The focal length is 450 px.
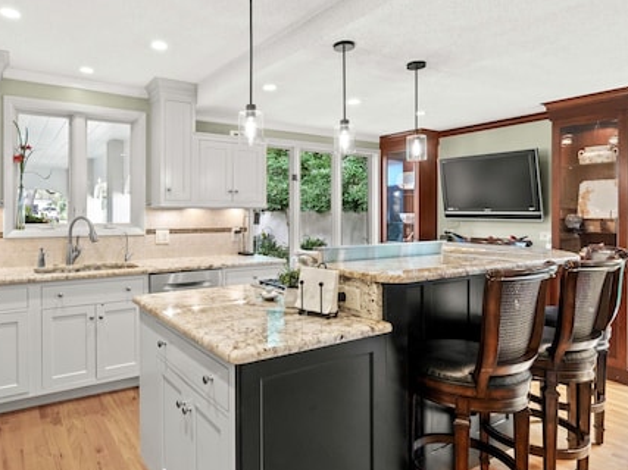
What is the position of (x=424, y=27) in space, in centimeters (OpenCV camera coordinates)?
(61, -118, 256)

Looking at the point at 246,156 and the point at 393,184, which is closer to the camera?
the point at 246,156

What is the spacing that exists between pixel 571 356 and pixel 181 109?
11.2ft

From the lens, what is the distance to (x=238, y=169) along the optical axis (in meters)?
4.48

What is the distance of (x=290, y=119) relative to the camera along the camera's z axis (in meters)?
4.99

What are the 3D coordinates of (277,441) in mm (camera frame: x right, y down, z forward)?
(-139, 726, 1632)

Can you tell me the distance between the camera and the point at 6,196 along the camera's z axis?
339cm

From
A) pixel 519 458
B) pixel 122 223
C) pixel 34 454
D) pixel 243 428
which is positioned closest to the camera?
pixel 243 428

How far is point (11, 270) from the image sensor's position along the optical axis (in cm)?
328

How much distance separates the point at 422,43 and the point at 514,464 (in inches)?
91.2

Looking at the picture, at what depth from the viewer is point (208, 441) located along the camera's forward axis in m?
1.68

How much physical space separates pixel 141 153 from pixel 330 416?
3.21m

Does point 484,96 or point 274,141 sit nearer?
point 484,96

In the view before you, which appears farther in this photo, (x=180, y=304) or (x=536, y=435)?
(x=536, y=435)

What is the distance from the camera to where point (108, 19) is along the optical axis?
254cm

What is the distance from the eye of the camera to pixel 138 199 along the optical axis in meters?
4.19

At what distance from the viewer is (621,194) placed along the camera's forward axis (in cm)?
418

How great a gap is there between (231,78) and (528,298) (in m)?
2.60

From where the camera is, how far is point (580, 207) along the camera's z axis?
4509 mm

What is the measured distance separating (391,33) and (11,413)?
3604 mm

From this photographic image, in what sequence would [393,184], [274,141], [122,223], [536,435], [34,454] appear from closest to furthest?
[34,454] → [536,435] → [122,223] → [274,141] → [393,184]

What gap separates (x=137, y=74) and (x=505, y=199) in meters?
4.01

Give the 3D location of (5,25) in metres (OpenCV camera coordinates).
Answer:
(-1.96, -1.33, 2.56)
